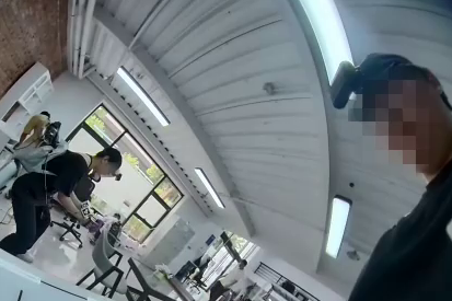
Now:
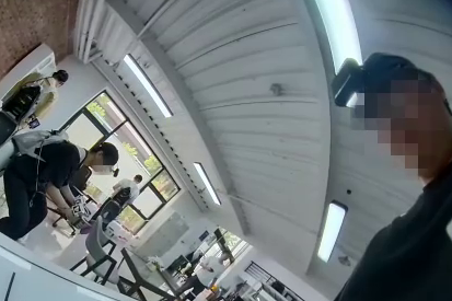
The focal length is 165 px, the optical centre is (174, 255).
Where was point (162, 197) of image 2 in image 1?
[166, 204]
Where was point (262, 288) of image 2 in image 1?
[272, 289]
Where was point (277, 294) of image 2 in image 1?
[288, 295]
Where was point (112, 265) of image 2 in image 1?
[119, 276]
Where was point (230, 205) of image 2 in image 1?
[234, 207]
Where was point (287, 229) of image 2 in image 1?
[293, 227]
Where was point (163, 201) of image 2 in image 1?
[167, 209]
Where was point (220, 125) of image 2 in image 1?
[217, 129]
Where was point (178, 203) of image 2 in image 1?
[183, 209]
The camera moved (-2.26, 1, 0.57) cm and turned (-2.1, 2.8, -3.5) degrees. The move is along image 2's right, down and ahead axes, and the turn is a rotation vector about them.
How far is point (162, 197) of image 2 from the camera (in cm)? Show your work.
Match in image 1: (166, 204)
Lens distortion: small
Without the rotation = (166, 204) rotated by (2.1, -2.8, 3.5) degrees = (161, 196)
Disparity in x = 161 - 162 = -1 px, too small to triangulate
Depth ≈ 438.6 cm
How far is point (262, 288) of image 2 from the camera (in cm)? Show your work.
Match in image 1: (272, 289)
Lens distortion: too large to triangulate
Depth ≈ 336.6 cm
